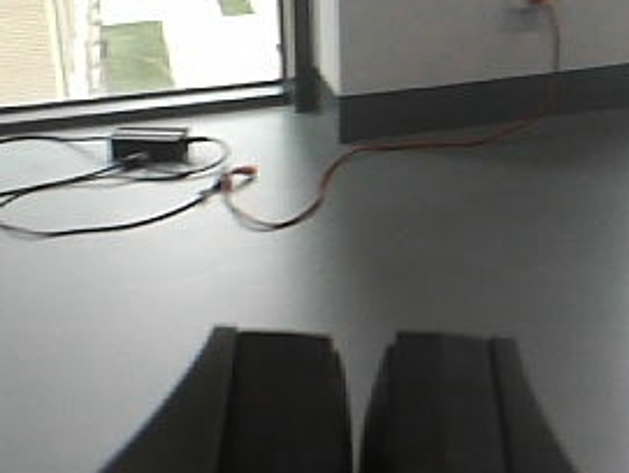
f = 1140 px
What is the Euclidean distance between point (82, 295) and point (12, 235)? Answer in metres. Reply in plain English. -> Roughly 0.31m in a straight line.
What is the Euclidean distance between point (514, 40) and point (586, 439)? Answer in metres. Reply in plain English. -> Roughly 1.22m in a straight line.
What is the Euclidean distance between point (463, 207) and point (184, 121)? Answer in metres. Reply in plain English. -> Roughly 0.82m in a straight line.
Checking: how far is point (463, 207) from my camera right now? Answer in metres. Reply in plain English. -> I'd estimate 2.27m.
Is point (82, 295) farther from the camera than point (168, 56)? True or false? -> false
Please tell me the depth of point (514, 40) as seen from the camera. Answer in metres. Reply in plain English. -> It's 2.59m away.
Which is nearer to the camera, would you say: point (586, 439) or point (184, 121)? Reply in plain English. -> Point (586, 439).
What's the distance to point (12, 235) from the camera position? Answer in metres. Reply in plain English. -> Looks like 2.27m.
